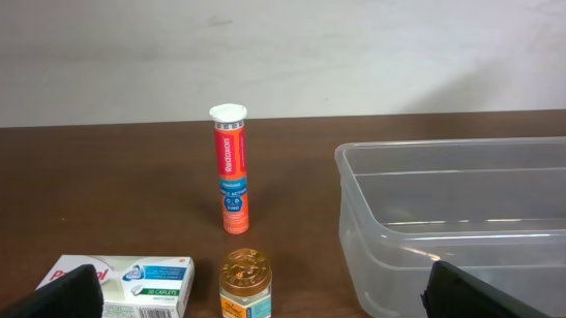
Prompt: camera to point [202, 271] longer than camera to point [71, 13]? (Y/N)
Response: N

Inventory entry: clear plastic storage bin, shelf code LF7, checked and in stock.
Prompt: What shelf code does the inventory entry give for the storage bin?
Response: The shelf code given is LF7.

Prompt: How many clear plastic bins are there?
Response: Just one.

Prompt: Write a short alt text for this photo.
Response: A tube, a small jar, a carton and a clear plastic bin sit on a dark brown table against a pale wall.

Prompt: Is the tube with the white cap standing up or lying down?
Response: It is standing upright on the table.

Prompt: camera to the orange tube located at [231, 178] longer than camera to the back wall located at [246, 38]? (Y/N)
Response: N

